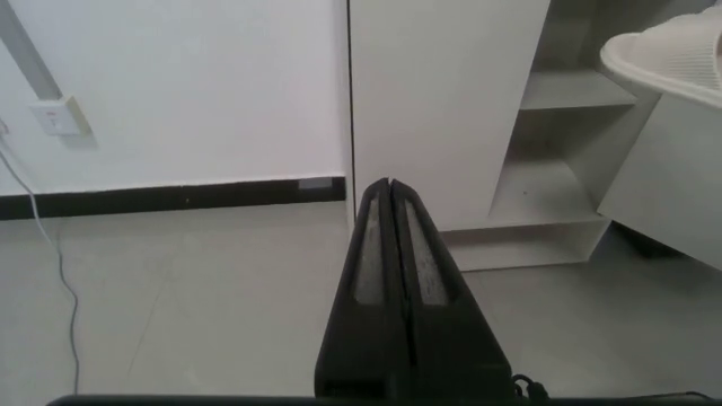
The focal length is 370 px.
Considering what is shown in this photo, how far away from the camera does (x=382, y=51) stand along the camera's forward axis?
0.500 meters

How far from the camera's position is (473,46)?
509 millimetres

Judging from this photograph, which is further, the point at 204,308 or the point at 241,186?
the point at 241,186

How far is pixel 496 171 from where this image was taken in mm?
661

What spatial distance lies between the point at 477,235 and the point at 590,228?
0.803ft

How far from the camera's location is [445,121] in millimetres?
581

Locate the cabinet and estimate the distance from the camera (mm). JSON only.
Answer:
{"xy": [451, 102], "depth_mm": 561}

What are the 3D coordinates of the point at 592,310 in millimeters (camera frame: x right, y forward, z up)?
(517, 787, -225)

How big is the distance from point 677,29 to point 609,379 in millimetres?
621

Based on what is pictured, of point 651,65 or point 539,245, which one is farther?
point 539,245

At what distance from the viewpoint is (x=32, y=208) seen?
938 millimetres

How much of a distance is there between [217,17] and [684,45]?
0.731 metres

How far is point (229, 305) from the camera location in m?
0.790

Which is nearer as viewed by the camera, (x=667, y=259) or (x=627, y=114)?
(x=627, y=114)

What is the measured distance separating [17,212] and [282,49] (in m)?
0.821

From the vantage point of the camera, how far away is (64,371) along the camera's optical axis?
2.264 ft

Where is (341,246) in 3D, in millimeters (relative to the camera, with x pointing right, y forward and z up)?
(-36, 880, -93)

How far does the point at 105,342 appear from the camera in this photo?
0.731m
